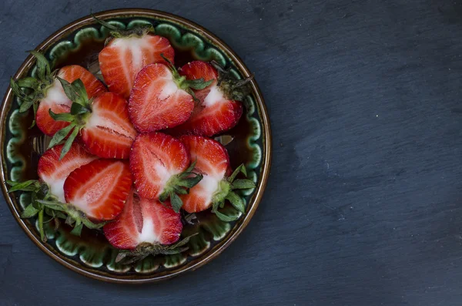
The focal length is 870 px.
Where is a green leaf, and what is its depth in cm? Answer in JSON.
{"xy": [23, 186], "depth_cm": 50.2}
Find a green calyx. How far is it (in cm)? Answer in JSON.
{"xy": [51, 208], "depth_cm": 50.0}
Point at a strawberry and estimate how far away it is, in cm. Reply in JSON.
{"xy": [55, 189], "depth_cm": 49.9}
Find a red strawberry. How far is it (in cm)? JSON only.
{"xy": [52, 92], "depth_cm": 49.7}
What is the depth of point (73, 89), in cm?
48.1
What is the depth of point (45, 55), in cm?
51.6
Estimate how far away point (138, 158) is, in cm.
49.1
